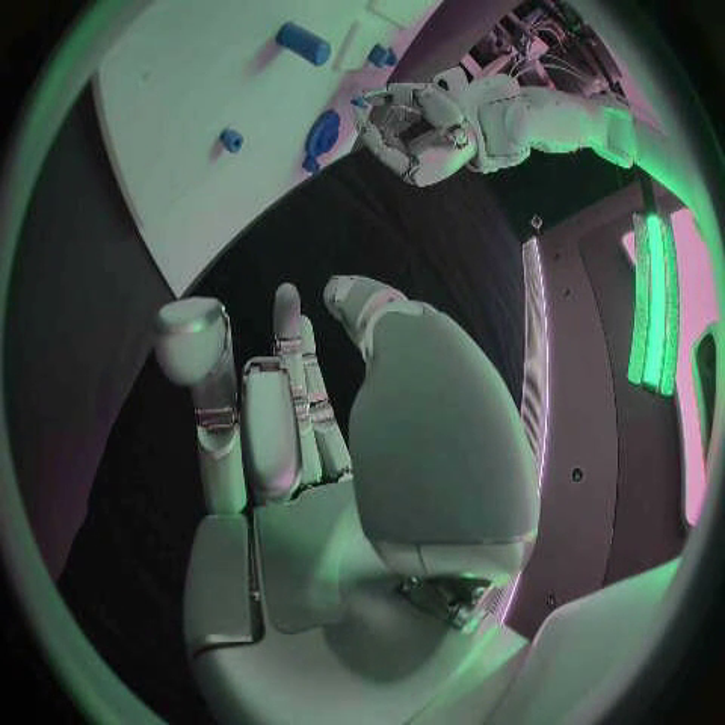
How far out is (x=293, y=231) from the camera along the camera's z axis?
11.26 inches

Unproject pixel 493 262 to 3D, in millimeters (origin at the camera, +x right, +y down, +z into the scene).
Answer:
(1139, -667, 1395)

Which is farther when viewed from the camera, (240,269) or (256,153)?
(240,269)

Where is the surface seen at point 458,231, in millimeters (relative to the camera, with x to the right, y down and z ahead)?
(635, -653, 1082)

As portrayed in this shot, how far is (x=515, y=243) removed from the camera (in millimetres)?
1962

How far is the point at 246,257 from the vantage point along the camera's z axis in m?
0.23

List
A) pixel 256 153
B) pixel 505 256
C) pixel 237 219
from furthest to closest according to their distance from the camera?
pixel 505 256 → pixel 237 219 → pixel 256 153

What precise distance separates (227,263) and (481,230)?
1.77 meters

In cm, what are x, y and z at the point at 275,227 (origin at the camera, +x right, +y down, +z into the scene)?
(-12.1, -15.9, 25.9)

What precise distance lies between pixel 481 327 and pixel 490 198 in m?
1.44

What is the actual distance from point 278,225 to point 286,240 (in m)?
0.02

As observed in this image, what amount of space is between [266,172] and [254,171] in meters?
0.02

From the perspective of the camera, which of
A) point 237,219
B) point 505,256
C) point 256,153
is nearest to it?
point 256,153

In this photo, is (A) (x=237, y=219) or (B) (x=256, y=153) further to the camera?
(A) (x=237, y=219)

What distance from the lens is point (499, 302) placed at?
1.39m

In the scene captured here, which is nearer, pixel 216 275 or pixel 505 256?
pixel 216 275

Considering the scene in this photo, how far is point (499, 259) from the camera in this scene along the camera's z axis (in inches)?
58.97

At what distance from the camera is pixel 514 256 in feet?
5.98

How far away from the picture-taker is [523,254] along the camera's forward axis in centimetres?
206.6

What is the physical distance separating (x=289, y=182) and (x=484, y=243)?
5.399 ft

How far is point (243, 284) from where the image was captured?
232 millimetres

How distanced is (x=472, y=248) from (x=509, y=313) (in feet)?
2.46

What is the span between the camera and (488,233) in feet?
4.65
